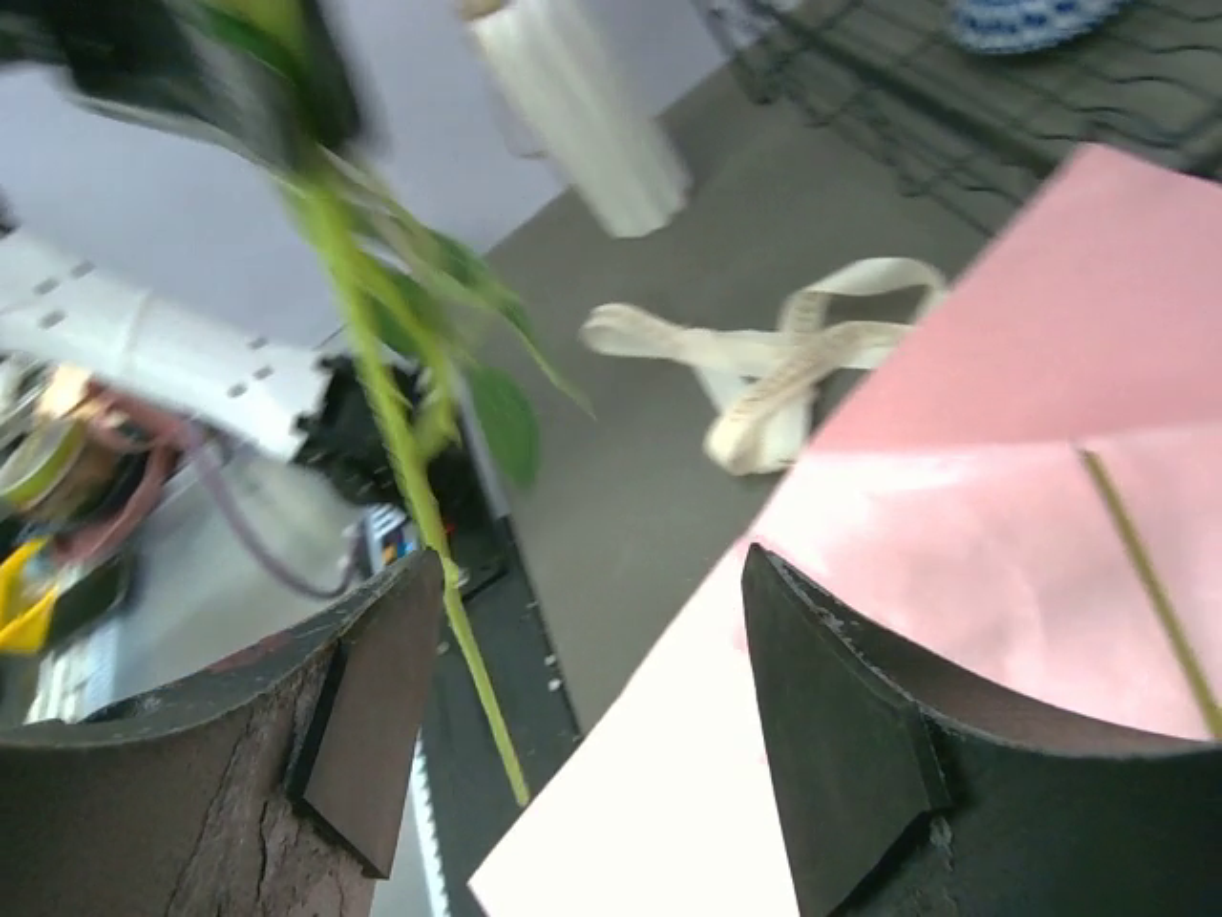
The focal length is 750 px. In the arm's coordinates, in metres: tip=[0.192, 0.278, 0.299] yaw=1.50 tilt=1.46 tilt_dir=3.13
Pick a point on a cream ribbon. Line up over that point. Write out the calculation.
Cream ribbon: pixel (757, 377)
Where the gripper would land: (877, 786)
Offset right in the image ≈ -0.028 m
Offset up in the image ≈ 0.259 m
Image right, in the arm's axes = (cos(yaw), sin(yaw)) = (cos(1.50), sin(1.50)) = (0.071, 0.997)
Image up, in the arm's axes = (-sin(yaw), cos(yaw)) = (-0.997, 0.071)
Move = offset right × image right + offset up × image up = -0.028 × (0.071, 0.997) + 0.259 × (-0.997, 0.071) = (-0.260, -0.010) m
Target = tip + move = (0.192, 0.278) + (-0.260, -0.010) = (-0.068, 0.268) m
Length of the move = √((-0.260)² + (-0.010)²) = 0.260 m
Lined up to begin with (within 0.02 m)? 0.260 ≥ 0.02, so no
